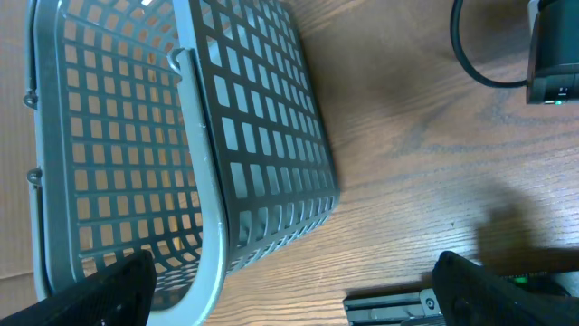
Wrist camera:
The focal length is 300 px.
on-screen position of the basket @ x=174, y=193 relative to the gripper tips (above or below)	above
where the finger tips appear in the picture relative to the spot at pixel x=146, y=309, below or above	above
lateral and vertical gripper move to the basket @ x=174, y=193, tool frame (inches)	6.3 to the left, 5.5 down
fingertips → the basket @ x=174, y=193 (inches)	13.4
